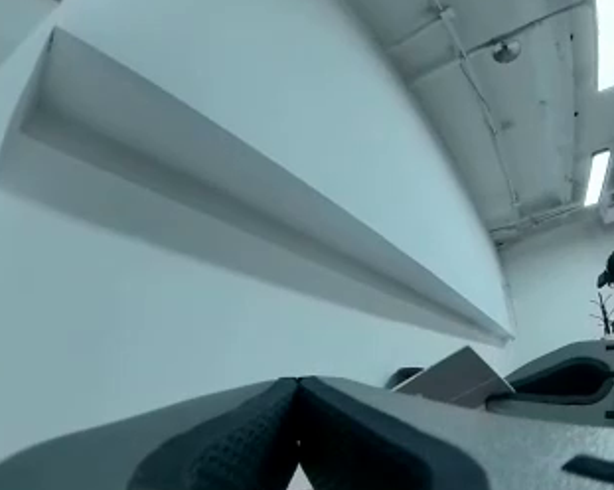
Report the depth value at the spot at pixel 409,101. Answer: 1.854 m
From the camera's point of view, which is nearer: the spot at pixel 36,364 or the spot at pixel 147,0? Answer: the spot at pixel 36,364
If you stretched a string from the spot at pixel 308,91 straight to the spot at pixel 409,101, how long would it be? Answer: 1.483 m
